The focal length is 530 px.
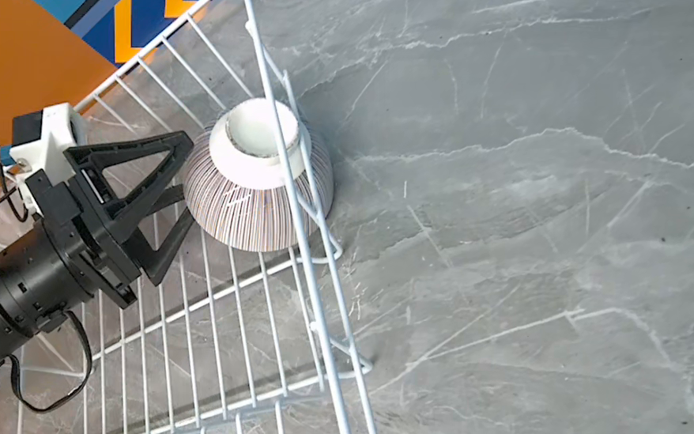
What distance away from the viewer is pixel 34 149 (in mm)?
335

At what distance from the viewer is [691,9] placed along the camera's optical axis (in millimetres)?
357

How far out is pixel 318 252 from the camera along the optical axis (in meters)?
0.403

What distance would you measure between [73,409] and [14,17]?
0.399 metres

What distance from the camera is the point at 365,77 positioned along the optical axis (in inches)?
17.42

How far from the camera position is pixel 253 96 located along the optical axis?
1.616 ft

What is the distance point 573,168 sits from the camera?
352 mm

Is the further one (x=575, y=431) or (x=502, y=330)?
(x=502, y=330)

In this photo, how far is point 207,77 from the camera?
53.3 centimetres

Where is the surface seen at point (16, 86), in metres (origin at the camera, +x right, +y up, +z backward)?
(-0.406, 0.153, -0.593)

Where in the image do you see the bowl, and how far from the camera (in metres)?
(258, 189), 0.360 metres

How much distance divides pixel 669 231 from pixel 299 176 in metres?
0.205

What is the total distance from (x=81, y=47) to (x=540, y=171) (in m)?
0.510

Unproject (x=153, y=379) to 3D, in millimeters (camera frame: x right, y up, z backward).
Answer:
(-168, -131, -427)

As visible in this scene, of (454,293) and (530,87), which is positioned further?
(530,87)

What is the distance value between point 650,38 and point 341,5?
0.225m

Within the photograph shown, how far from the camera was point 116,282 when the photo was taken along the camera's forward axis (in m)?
0.328

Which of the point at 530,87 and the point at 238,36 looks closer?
the point at 530,87
